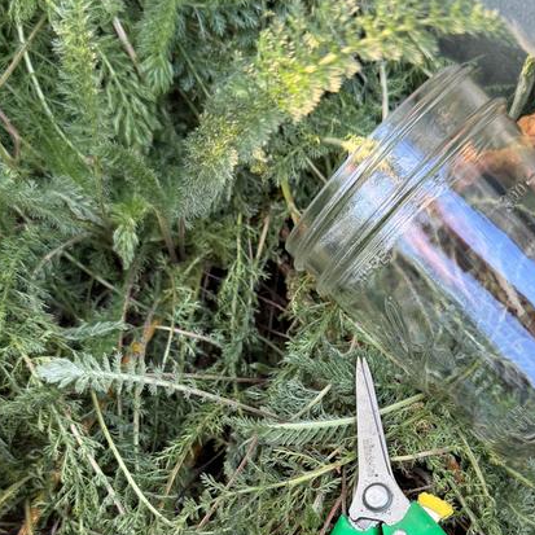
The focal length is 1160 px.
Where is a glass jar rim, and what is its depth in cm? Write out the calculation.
Location: (377, 157)
Edge pixels: (294, 261), (473, 79)
Size in the image = sqrt((473 - 294)^2 + (261 - 79)^2) = 255 px
Physical size: about 8.3 cm
Distance from the camera = focal length * physical size / size in the image = 1160 * 8.3 / 255 = 37.8 cm
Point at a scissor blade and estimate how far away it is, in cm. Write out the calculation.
Location: (373, 460)
Edge pixels: (360, 358), (380, 520)
Size in the image = sqrt((380 - 360)^2 + (520 - 358)^2) = 163 px
Physical size: about 5.5 cm
Distance from the camera = focal length * physical size / size in the image = 1160 * 5.5 / 163 = 39.1 cm
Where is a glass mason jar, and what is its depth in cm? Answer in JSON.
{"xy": [494, 280], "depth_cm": 39.8}
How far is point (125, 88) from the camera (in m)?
0.409
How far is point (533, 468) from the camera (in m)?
0.383
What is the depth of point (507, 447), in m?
0.403
